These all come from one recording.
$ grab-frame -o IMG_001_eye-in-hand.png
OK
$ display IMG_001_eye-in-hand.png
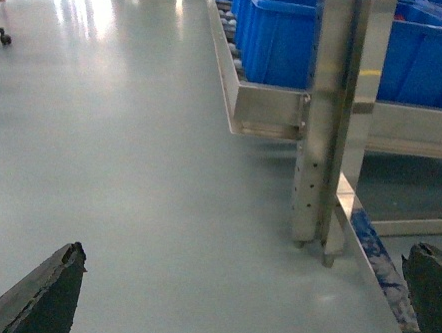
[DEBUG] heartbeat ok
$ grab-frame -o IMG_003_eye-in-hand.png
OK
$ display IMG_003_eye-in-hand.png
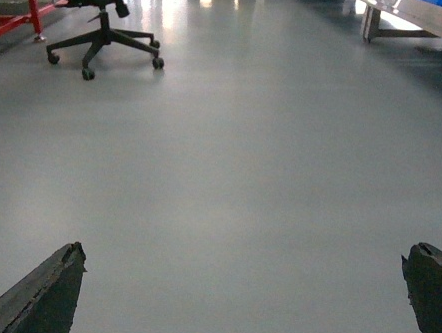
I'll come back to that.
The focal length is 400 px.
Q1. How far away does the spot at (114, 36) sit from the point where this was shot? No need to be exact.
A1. 2116 millimetres.

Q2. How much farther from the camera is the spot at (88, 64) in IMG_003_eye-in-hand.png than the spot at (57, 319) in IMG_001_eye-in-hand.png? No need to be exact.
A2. 2048 millimetres.

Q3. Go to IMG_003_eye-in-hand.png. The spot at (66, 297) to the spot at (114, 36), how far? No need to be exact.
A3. 2217 millimetres.

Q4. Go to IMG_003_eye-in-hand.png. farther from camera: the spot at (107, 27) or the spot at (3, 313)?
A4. The spot at (107, 27).

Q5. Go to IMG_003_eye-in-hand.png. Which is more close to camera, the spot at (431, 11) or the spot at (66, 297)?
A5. The spot at (66, 297).

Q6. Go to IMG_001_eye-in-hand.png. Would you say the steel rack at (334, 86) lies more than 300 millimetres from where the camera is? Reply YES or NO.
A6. YES.

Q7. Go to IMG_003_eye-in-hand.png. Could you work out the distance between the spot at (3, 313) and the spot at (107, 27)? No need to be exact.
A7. 2250 millimetres.

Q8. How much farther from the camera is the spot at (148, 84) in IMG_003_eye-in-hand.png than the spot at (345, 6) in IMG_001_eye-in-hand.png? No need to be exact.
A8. 1244 millimetres.

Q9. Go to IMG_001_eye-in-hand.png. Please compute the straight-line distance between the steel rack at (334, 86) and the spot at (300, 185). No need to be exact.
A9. 220 millimetres.

